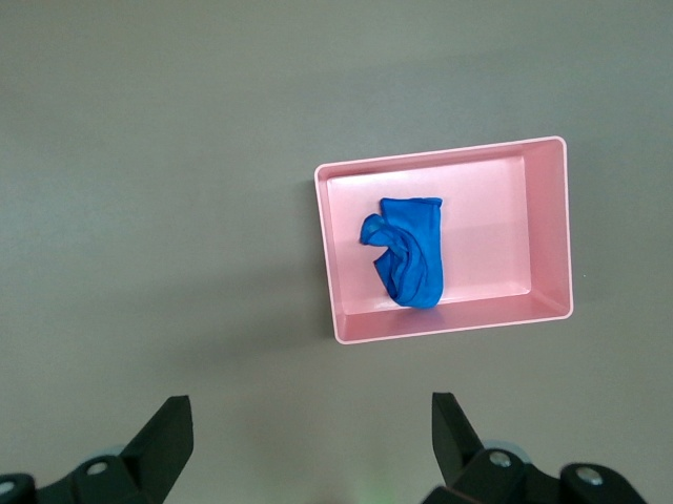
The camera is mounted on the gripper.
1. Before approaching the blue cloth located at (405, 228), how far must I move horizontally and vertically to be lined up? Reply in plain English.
Lining the jaws up with the blue cloth requires a translation of 11 centimetres right and 5 centimetres up.
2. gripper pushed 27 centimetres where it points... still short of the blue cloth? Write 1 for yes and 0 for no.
1
